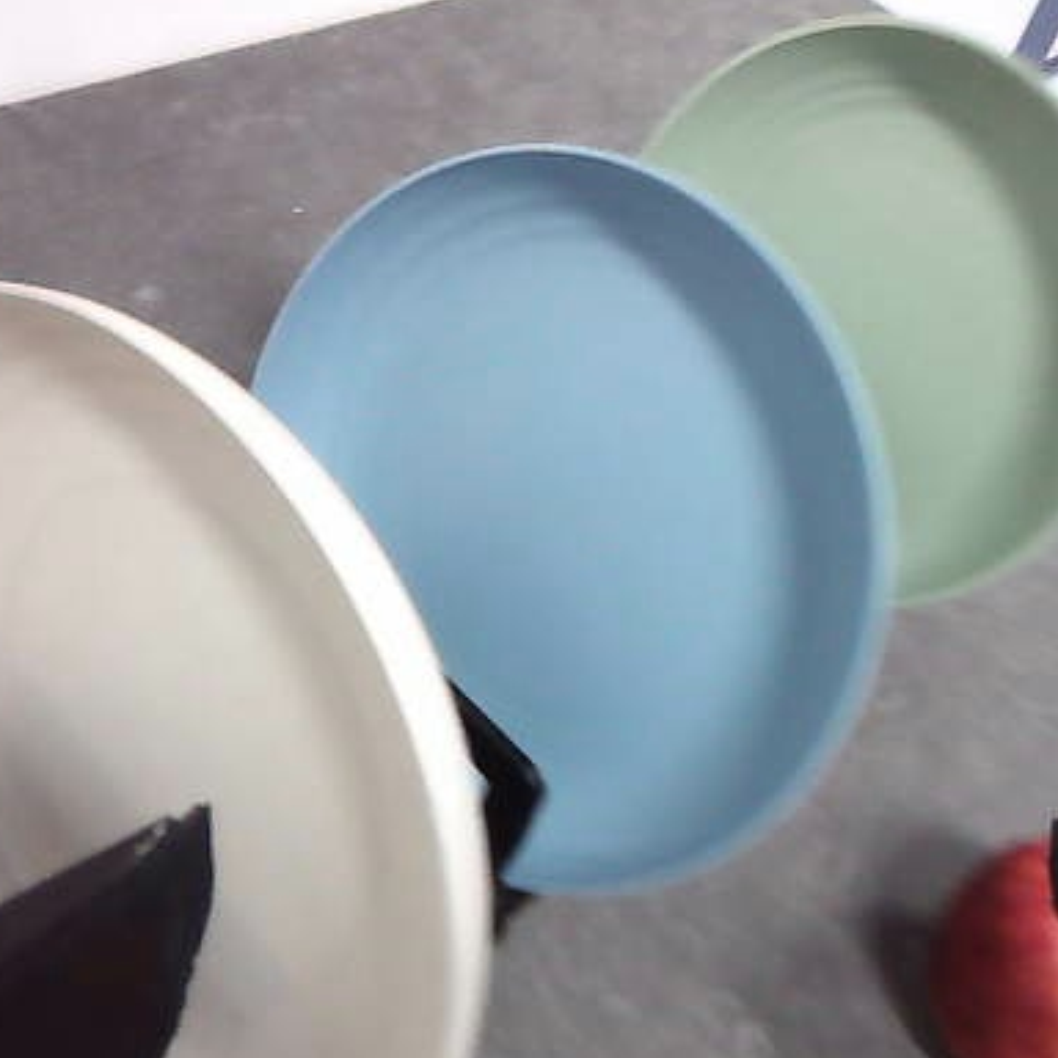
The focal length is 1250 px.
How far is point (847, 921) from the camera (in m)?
0.409
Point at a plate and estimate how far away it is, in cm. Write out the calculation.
Pixel: (593, 420)
Edge pixels: (443, 165), (777, 815)
Size in pixels = √((777 − 443)² + (815 − 165)²) = 731 px
Real size ≈ 19.7 cm
Depth = focal length × real size / size in pixels = 1250 × 19.7 / 731 = 33.7 cm
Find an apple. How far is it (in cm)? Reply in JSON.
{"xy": [1009, 973], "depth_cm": 34.9}
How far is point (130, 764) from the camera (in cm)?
28.8
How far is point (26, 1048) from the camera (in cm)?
9.7
